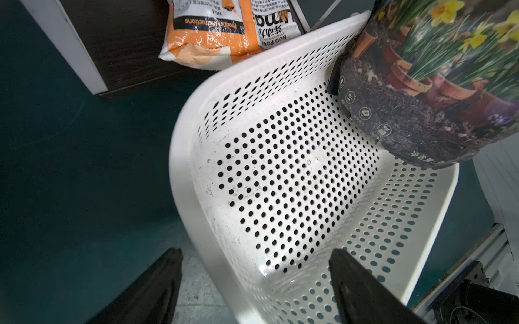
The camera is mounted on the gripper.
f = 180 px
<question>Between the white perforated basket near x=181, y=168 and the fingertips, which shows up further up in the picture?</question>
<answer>the white perforated basket near x=181, y=168</answer>
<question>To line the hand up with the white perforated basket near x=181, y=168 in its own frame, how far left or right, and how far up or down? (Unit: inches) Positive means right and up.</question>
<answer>-1.7, 1.4</answer>
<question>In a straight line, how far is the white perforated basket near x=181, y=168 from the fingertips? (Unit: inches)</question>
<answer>2.5</answer>
